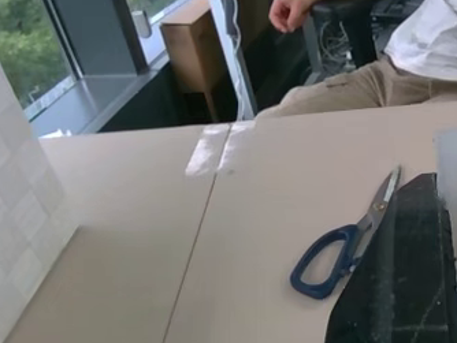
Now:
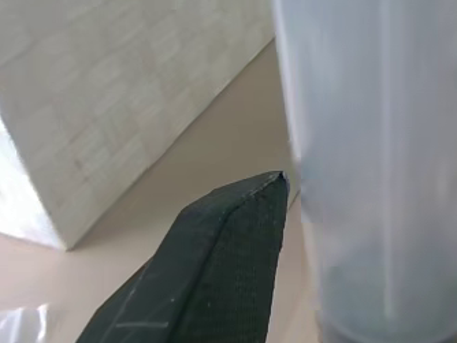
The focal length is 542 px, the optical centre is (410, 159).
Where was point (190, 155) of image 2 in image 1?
out of view
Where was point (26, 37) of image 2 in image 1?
out of view
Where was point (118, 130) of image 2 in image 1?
out of view
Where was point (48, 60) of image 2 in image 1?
out of view
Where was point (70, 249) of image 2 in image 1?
out of view
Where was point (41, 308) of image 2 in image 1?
out of view
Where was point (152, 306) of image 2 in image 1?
on the gripper
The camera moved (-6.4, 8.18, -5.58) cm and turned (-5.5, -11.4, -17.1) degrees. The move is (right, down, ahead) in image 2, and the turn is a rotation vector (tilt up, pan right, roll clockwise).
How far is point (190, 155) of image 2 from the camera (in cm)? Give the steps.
In image 1: out of view, so can't triangulate
Depth: about 35.1 cm
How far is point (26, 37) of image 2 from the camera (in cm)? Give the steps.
In image 1: out of view, so can't triangulate
Depth: about 24.1 cm
